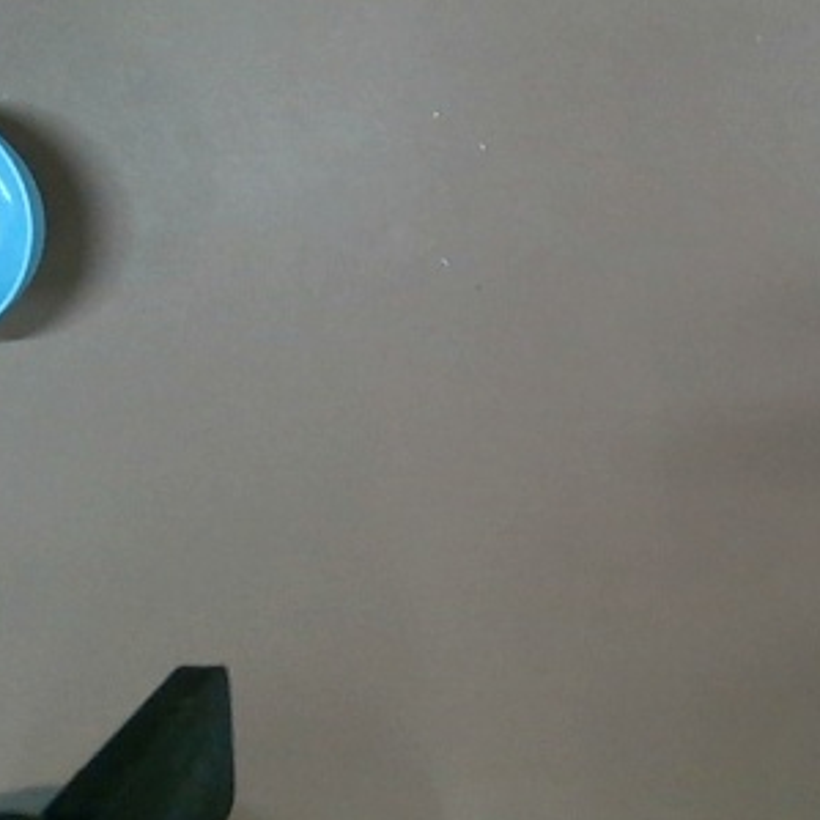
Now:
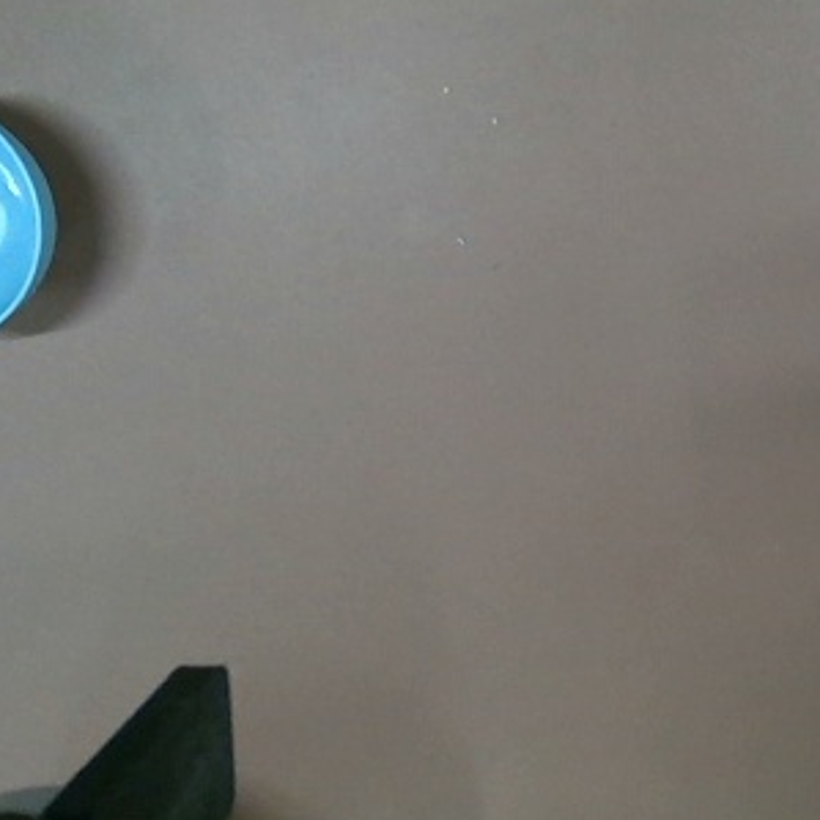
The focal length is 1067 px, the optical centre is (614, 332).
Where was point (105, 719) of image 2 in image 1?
[68, 729]
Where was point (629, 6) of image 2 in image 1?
[616, 42]
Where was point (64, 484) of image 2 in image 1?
[38, 490]
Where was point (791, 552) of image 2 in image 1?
[755, 573]
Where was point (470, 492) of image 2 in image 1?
[445, 507]
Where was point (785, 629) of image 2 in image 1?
[748, 649]
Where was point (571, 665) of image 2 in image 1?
[538, 680]
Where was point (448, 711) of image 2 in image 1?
[415, 725]
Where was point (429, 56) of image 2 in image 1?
[421, 81]
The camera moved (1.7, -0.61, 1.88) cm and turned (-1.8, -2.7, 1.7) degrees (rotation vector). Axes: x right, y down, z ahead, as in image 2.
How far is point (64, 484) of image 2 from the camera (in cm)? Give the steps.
In image 1: (38, 490)
Lens distortion: small
Without the rotation = (38, 490) rotated by (1.8, 2.7, -1.7) degrees = (108, 468)
Disparity in x = 108 - 64 = 44 px
Pixels from centre = 108 - 614 = -506 px
Depth = (focal length * move right - pixels from centre * move ahead) / disparity = (1067 * 1.7 - (-506) * 1.88) / 44 = (1813.9 - (-951.28)) / 44 = 2765.18 / 44 = 62.8 cm
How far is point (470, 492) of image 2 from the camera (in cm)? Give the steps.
In image 1: (445, 507)
Lens distortion: small
Without the rotation = (445, 507) rotated by (1.8, 2.7, -1.7) degrees = (502, 476)
Disparity in x = 502 - 470 = 32 px
Pixels from centre = 502 - 614 = -112 px
Depth = (focal length * move right - pixels from centre * move ahead) / disparity = (1067 * 1.7 - (-112) * 1.88) / 32 = (1813.9 - (-210.56)) / 32 = 2024.46 / 32 = 63.3 cm
